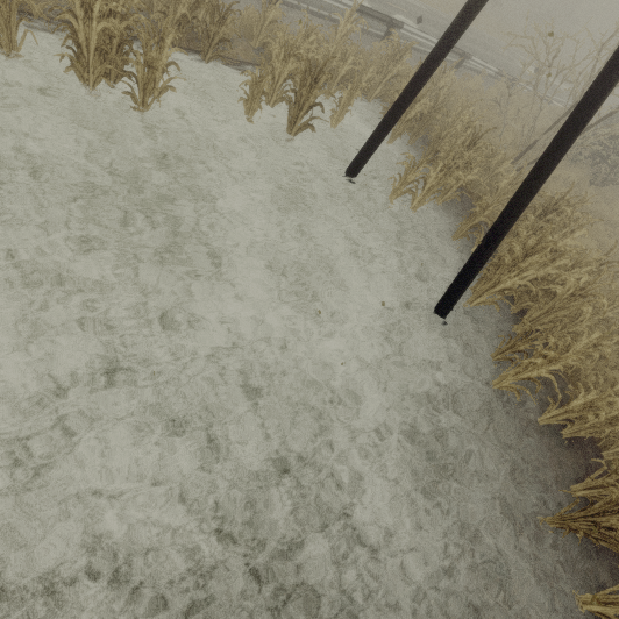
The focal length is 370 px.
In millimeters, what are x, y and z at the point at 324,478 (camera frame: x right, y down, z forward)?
(176, 2081, 4694)

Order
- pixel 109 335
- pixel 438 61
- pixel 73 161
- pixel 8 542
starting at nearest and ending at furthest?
1. pixel 8 542
2. pixel 109 335
3. pixel 73 161
4. pixel 438 61

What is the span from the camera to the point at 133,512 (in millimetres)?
3725

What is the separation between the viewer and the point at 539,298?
765 cm

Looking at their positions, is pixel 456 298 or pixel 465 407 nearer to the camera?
pixel 465 407

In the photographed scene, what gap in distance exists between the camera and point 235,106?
8.24 meters

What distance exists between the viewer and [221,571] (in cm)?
378

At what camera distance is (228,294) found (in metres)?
5.53

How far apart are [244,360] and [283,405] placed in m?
0.80

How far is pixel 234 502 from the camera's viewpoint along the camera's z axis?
163 inches

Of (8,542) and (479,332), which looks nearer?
(8,542)

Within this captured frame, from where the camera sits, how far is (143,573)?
11.6 feet

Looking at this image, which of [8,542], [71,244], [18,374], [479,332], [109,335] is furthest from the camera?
[479,332]

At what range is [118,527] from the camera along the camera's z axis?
11.9 ft

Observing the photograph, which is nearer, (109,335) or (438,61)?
(109,335)

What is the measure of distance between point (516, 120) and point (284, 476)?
60.7 feet

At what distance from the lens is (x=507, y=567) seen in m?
5.10

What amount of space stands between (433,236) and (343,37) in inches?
255

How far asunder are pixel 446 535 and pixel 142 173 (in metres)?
6.97

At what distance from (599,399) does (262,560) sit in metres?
5.62

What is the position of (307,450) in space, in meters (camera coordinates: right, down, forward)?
(-0.03, 1.78, 4.79)

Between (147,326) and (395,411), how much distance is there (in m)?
3.72

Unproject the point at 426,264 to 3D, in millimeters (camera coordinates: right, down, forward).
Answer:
(2513, -978, 8031)
